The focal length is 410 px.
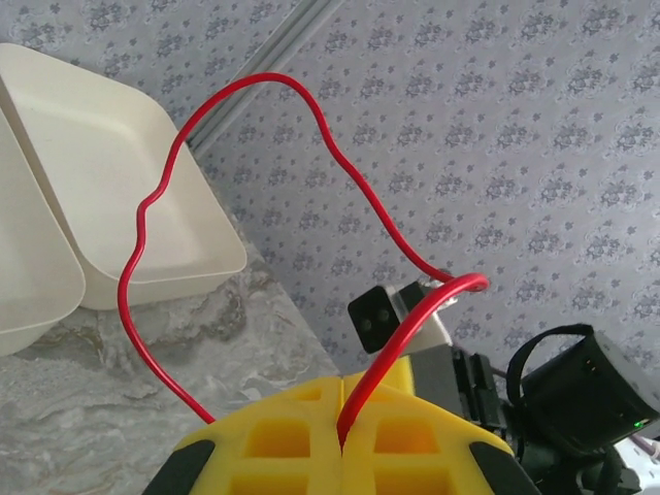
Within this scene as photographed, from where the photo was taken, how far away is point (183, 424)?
45.6cm

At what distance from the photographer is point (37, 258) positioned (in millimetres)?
401

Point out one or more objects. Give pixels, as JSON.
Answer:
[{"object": "red cable", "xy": [398, 345]}]

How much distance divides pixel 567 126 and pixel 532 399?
1.792 feet

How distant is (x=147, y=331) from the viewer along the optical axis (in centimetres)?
49.4

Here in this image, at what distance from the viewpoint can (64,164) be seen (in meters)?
0.55

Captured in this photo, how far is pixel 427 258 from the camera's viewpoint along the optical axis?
75.2cm

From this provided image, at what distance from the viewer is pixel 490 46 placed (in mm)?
672

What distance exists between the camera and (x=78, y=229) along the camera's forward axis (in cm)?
50.2

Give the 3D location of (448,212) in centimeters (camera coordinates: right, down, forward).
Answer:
(20.4, -6.3, 72.9)

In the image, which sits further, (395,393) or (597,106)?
(597,106)

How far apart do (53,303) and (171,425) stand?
0.18 m

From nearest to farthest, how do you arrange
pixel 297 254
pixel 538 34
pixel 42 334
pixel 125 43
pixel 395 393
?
1. pixel 395 393
2. pixel 42 334
3. pixel 125 43
4. pixel 538 34
5. pixel 297 254

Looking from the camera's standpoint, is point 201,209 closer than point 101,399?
No

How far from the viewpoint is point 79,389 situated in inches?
15.49

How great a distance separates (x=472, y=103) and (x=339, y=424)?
723 millimetres

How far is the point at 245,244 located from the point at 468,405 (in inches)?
24.54

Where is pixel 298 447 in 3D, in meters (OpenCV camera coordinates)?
(-0.006, 0.035, 0.071)
